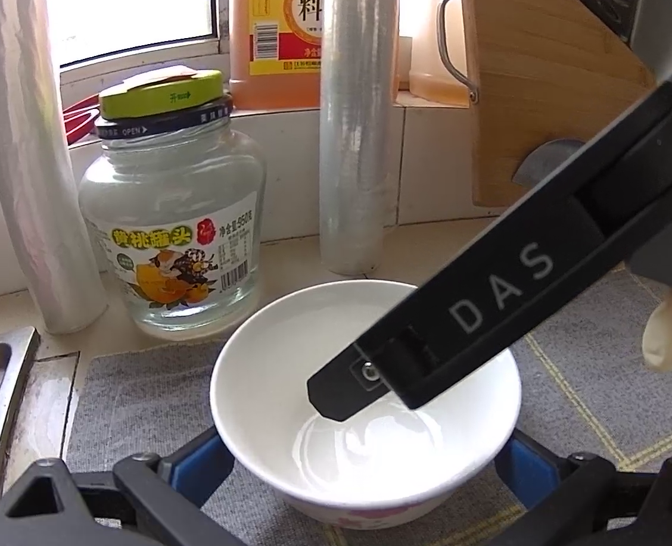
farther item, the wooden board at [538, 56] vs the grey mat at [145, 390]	The wooden board.
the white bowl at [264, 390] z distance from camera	16.5cm.
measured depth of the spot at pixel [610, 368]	23.0cm.
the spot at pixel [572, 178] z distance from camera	6.2cm.
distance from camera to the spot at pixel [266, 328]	17.7cm.
